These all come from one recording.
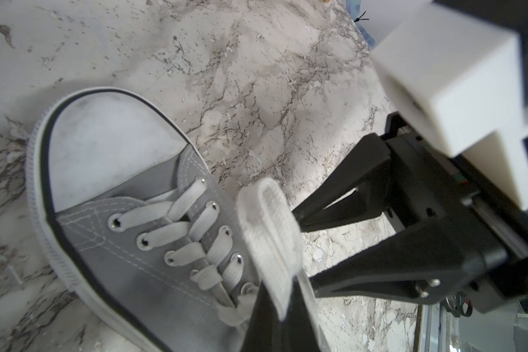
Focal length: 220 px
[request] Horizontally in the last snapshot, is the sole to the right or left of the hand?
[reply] left
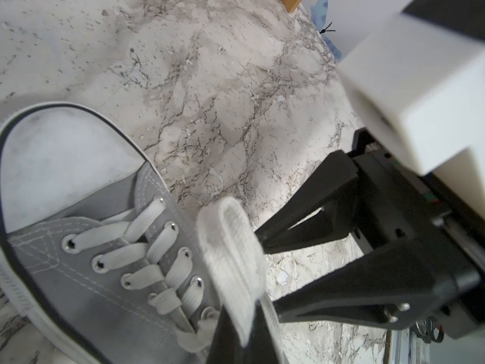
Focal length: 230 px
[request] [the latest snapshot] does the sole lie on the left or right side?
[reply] left
